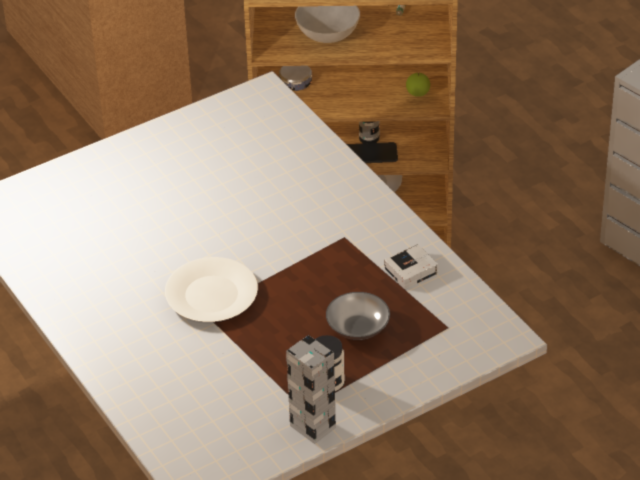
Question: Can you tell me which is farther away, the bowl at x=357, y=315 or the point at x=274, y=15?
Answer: the point at x=274, y=15

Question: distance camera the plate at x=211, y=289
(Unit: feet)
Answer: approximately 14.2 ft

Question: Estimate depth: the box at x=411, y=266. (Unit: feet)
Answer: approximately 14.3 ft

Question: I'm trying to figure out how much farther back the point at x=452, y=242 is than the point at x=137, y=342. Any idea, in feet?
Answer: approximately 5.0 ft

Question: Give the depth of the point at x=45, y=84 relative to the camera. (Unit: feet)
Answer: approximately 20.7 ft

